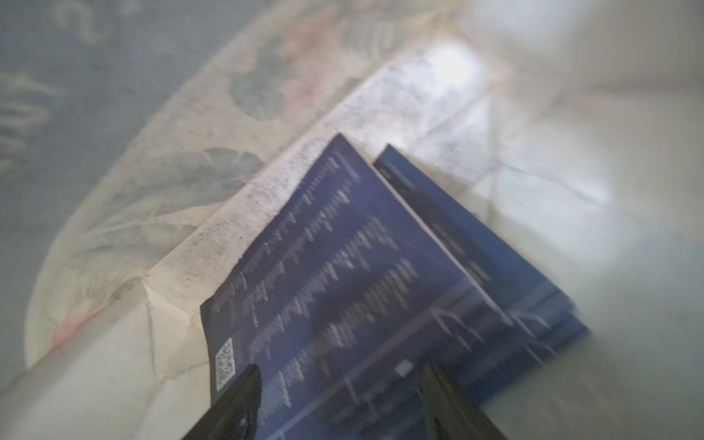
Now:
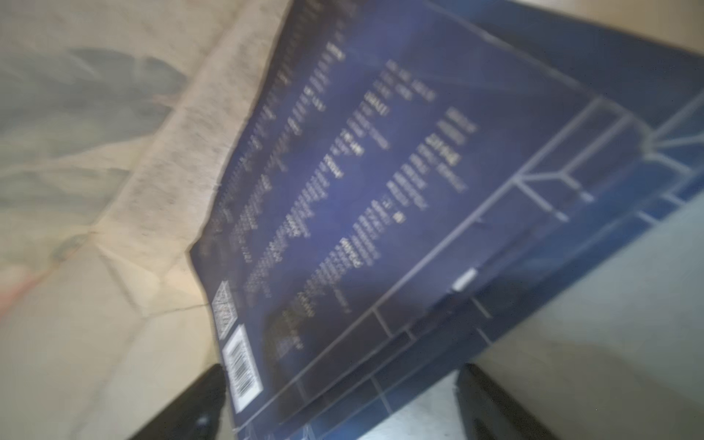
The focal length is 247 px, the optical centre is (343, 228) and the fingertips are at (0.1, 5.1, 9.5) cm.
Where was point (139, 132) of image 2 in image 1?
[217, 199]
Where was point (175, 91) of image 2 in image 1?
[252, 172]
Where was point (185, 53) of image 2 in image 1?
[269, 149]
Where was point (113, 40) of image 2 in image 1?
[231, 143]
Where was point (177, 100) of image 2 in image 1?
[250, 178]
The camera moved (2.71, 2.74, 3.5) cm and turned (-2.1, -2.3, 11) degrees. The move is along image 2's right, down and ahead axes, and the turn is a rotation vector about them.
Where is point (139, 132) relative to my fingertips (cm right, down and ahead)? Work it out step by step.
Match in image 1: (217, 199)
Lens distortion: small
Corrected for the turn = (217, 199) rotated by (2.1, 2.3, -11) degrees = (225, 214)
Disparity in x = 225 - 139 = 86 px
Pixels from centre = 225 - 343 = -118 px
Depth = (focal length × move right - pixels from centre × move ahead) / disparity = (247 × 2.71 - (-118) × 3.5) / 86 = (669.37 - (-413)) / 86 = 1082.37 / 86 = 12.6 cm
Right of the camera ≈ -10.4 cm
Down from the camera ≈ -4.6 cm
Offset = (right, down, depth) - fingertips = (-10.4, -4.6, 12.6) - (0.1, 5.1, 9.5) = (-10.5, -9.7, 3.1) cm
Between the fingers? no
